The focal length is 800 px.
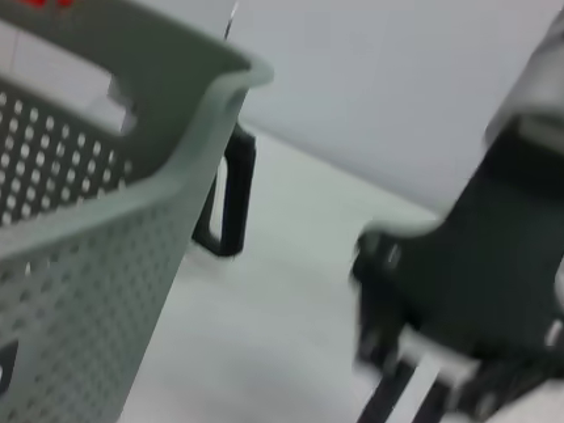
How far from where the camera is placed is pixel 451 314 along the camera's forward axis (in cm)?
34.2

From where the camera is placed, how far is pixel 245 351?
0.49m

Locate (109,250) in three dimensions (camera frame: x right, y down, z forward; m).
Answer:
(-0.058, 0.013, 0.264)

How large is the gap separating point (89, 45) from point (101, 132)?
0.04 meters

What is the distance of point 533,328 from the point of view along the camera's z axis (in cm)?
33.7

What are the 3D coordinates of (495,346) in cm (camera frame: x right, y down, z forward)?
(8.8, 5.6, 33.8)

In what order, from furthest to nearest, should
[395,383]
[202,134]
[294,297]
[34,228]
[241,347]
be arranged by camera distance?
1. [294,297]
2. [241,347]
3. [395,383]
4. [202,134]
5. [34,228]

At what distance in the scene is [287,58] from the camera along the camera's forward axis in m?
0.95

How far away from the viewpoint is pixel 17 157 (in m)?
0.41

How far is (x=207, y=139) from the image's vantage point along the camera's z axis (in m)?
0.28

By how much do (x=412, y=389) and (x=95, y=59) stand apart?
0.973 feet

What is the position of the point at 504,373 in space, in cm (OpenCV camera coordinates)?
(9.2, 6.8, 33.6)

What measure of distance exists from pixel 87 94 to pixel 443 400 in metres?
0.51

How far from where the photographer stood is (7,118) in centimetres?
40.7

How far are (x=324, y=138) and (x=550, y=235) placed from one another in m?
0.63

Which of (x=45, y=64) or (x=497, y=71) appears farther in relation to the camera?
(x=497, y=71)

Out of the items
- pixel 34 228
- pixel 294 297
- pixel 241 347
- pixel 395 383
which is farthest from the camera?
pixel 294 297

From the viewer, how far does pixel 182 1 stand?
33.10 inches

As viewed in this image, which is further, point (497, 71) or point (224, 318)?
point (497, 71)

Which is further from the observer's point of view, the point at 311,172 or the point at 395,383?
the point at 311,172

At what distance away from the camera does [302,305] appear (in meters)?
0.58

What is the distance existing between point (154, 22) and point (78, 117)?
0.210ft

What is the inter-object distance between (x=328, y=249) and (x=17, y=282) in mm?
495
